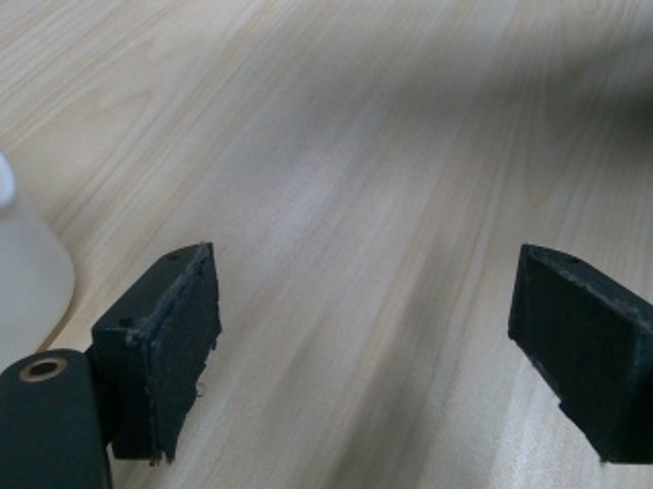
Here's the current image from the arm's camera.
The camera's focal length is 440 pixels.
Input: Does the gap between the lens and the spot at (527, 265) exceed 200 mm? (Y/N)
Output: N
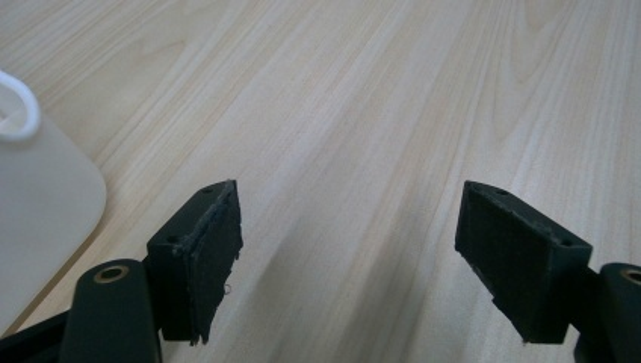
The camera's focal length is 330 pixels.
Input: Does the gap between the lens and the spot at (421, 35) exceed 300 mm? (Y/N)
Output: N
